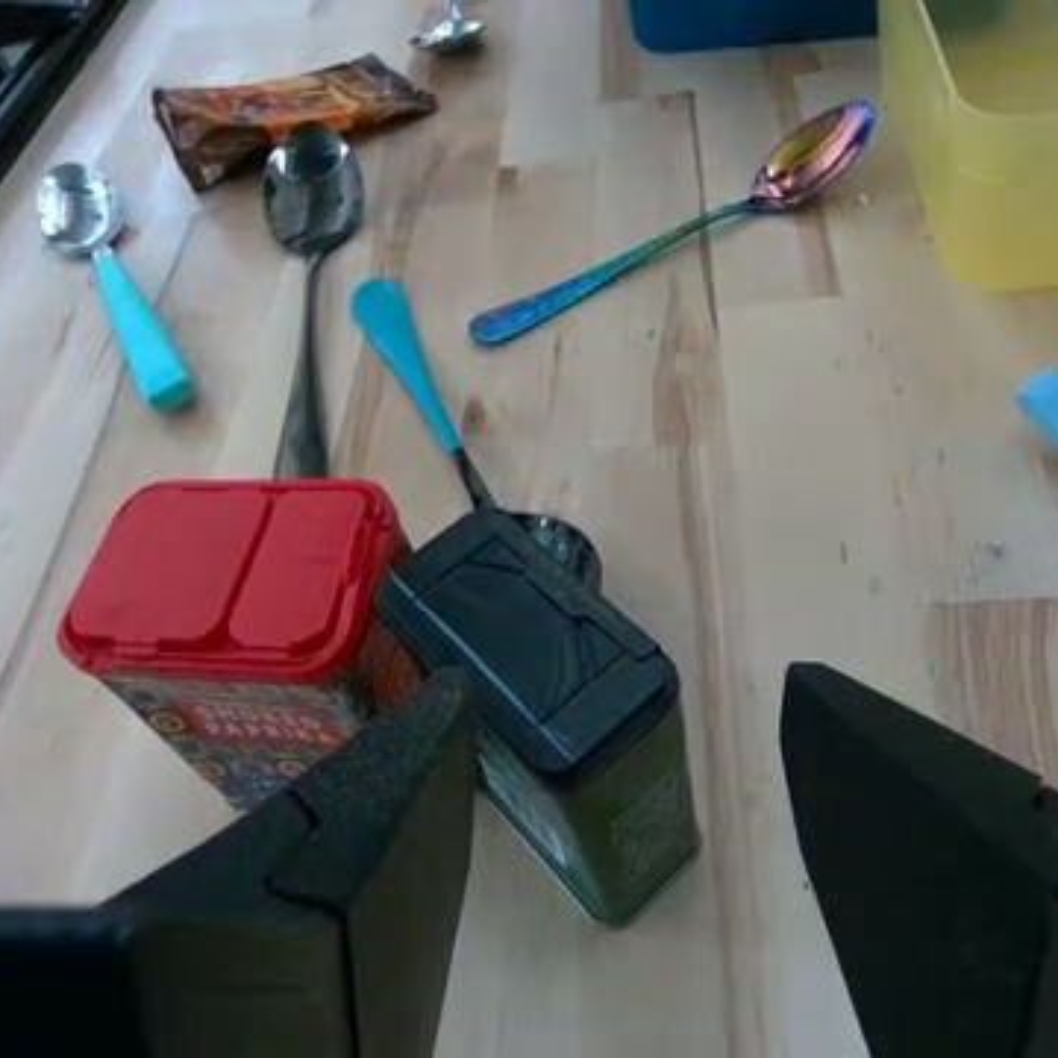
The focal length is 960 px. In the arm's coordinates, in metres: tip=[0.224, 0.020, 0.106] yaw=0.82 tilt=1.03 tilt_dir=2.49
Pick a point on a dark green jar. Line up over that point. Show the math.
Dark green jar: pixel (565, 721)
Going straight down, the gripper lands at: (694, 977)
Gap right in the picture: about -0.014 m
Gap up in the picture: about 0.021 m
Picture right, in the arm's axes = (cos(yaw), sin(yaw)) = (cos(0.82), sin(0.82)) = (0.682, 0.731)
Picture up, in the arm's axes = (-sin(yaw), cos(yaw)) = (-0.731, 0.682)
Move = gap right * picture right + gap up * picture up = -0.014 * (0.682, 0.731) + 0.021 * (-0.731, 0.682) = (-0.025, 0.004) m
Goal = tip + move = (0.224, 0.020) + (-0.025, 0.004) = (0.199, 0.024) m
Distance to move = sqrt((-0.025)^2 + 0.004^2) = 0.025 m
Lined up already (within 0.02 m)? 0.025 >= 0.02, so no
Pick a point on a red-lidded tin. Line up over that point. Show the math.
Red-lidded tin: pixel (248, 636)
Going straight down, the gripper lands at: (694, 977)
Gap right in the picture: about -0.075 m
Gap up in the picture: about 0.045 m
Picture right, in the arm's axes = (cos(yaw), sin(yaw)) = (cos(0.82), sin(0.82)) = (0.682, 0.731)
Picture up, in the arm's axes = (-sin(yaw), cos(yaw)) = (-0.731, 0.682)
Move = gap right * picture right + gap up * picture up = -0.075 * (0.682, 0.731) + 0.045 * (-0.731, 0.682) = (-0.084, -0.024) m
Goal = tip + move = (0.224, 0.020) + (-0.084, -0.024) = (0.140, -0.004) m
Distance to move = sqrt((-0.084)^2 + (-0.024)^2) = 0.087 m
Lined up already (within 0.02 m)? 0.087 >= 0.02, so no
